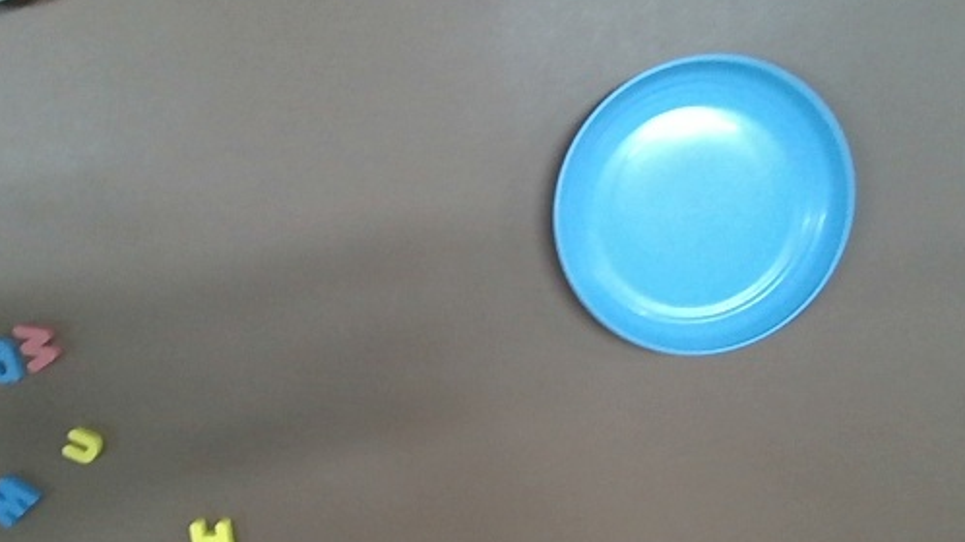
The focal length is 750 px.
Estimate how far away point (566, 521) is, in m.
0.589
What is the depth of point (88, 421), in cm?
56.8
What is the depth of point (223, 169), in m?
0.514
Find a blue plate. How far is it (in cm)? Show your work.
Pixel: (702, 202)
Opposite edges: (553, 205), (855, 205)
Size in the image = 855 - 553 = 302 px
Physical size ≈ 20.0 cm
Depth = focal length × physical size / size in the image = 750 × 20.0 / 302 = 49.7 cm
